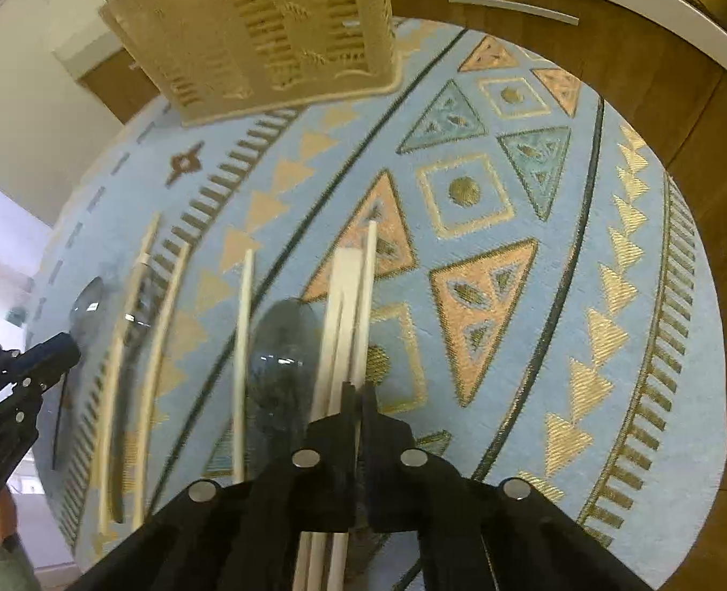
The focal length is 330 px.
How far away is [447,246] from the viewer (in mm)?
155

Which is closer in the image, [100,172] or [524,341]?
[524,341]

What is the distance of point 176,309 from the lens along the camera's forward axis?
17.0 centimetres

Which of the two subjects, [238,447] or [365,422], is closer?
[365,422]

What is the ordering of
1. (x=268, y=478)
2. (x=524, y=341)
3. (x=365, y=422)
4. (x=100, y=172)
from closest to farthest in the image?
(x=268, y=478) → (x=365, y=422) → (x=524, y=341) → (x=100, y=172)

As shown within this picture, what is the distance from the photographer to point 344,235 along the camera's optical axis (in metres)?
0.166

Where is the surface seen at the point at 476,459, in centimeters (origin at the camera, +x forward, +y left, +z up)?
(12.2, -4.9, -6.9)

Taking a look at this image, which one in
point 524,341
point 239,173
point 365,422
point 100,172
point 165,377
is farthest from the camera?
point 100,172

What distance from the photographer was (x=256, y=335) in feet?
0.512

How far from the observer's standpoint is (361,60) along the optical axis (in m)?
0.175

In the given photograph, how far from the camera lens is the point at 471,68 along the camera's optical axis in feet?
0.657

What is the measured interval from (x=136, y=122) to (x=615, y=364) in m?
0.457

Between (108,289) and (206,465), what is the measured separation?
0.491 ft

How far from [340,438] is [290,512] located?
0.029m

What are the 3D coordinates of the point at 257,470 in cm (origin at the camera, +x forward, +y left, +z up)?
(13.4, 5.0, -8.2)

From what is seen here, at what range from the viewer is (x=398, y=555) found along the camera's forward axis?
112 mm

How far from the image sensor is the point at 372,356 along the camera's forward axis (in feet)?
0.474

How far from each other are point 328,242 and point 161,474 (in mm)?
162

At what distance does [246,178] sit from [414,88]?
0.133 meters

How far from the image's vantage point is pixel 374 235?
0.531ft

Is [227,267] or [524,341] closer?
[524,341]

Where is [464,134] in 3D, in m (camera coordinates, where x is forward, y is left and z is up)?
(0.178, -0.062, 0.099)

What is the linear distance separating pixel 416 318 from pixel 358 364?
3.3cm
